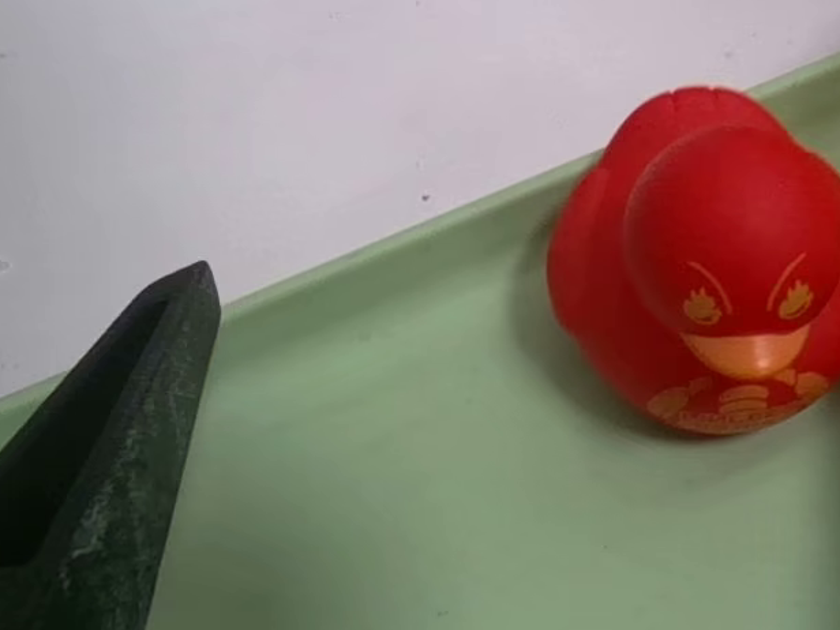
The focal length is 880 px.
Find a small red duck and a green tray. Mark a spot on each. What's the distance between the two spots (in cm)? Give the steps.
Small red duck: at (720, 280), depth ~ 10.2 cm
Green tray: at (509, 593), depth ~ 12.1 cm
Difference across the image ~ 4.8 cm
Depth difference = 12.1 - 10.2 = 1.9 cm
Straight-line distance = sqrt(difference across the image**2 + depth difference**2) = sqrt(4.8**2 + 1.9**2) = 5.2 cm
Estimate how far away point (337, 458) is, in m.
0.14
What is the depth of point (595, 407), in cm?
13.4
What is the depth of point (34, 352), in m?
0.16
